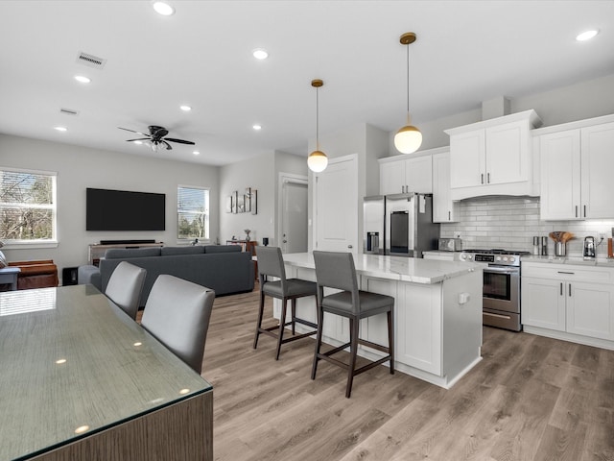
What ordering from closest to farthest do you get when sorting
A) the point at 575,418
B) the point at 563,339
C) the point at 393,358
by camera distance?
the point at 575,418 → the point at 393,358 → the point at 563,339

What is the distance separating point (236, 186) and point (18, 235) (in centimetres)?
425

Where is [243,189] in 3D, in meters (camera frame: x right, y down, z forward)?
(-1.52, -0.97, 7.66)

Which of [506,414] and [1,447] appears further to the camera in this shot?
[506,414]

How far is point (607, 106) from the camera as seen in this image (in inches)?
136

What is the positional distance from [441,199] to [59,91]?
5108 mm

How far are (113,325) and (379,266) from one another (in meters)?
1.87

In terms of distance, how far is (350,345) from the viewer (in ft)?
7.58

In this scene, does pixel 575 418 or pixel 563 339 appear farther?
pixel 563 339

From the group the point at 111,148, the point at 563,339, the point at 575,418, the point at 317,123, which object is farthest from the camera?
the point at 111,148

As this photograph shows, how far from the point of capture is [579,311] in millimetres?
3195

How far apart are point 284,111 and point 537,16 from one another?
2.97 meters

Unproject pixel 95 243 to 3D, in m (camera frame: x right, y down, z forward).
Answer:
(-4.41, 0.27, 6.68)

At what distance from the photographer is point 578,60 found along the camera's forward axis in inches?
124

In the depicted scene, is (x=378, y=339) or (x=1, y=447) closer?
(x=1, y=447)

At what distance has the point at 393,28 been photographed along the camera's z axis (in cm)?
268

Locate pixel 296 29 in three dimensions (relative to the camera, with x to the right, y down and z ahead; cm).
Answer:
(-8, -169, 270)

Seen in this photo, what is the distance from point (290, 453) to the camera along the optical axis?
5.41 feet

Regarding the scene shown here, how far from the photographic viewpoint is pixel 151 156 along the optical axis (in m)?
7.33

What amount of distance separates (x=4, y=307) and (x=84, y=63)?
281 centimetres

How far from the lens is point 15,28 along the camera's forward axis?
2.69 metres

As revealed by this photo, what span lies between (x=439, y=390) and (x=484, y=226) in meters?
2.79

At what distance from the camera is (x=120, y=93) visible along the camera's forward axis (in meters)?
3.98
